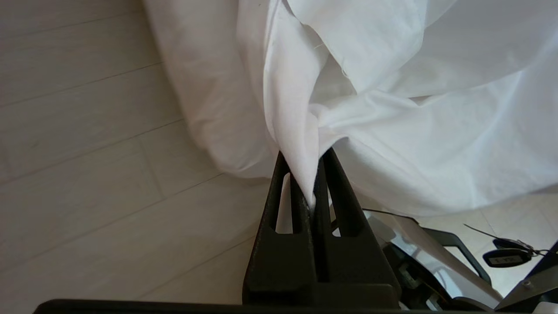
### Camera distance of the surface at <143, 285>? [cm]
Somewhere near 66.2 cm.

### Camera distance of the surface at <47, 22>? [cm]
Around 77.2 cm.

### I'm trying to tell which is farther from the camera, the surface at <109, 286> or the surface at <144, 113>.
The surface at <144, 113>.

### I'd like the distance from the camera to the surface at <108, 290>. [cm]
Estimated at 63.9 cm.

